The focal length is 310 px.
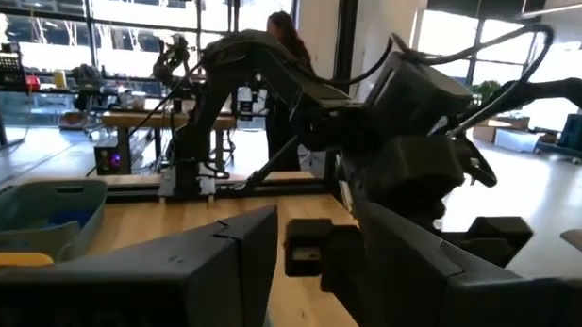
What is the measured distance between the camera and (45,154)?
3.424 meters

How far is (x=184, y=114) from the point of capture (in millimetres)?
1946

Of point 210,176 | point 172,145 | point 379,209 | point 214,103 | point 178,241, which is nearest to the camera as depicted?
point 178,241

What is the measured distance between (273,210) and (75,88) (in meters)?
4.388

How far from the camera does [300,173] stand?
3.080ft

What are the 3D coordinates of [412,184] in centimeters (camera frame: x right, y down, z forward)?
(8.3, 1.4, 20.8)

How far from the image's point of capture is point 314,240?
0.698 feet

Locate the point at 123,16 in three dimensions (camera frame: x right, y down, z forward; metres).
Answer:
(-2.105, -1.843, 3.794)

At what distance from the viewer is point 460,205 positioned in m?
3.098

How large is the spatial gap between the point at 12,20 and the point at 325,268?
4.872m

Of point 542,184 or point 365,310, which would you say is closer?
point 365,310

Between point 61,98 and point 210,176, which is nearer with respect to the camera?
point 210,176

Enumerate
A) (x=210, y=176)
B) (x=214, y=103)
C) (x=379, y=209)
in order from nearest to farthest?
1. (x=379, y=209)
2. (x=214, y=103)
3. (x=210, y=176)

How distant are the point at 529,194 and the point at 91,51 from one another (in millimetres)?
5511

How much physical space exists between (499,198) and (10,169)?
505.5cm

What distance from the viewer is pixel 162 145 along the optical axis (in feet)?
10.018

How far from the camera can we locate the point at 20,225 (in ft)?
1.731

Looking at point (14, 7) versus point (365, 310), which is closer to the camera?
point (365, 310)

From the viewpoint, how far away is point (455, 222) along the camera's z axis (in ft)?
8.860

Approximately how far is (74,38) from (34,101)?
35.33 inches

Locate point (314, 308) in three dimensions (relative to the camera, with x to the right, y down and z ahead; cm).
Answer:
(3.2, 19.6, 41.1)

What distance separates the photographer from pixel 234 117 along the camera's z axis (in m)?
2.093

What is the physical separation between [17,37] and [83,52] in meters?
0.648
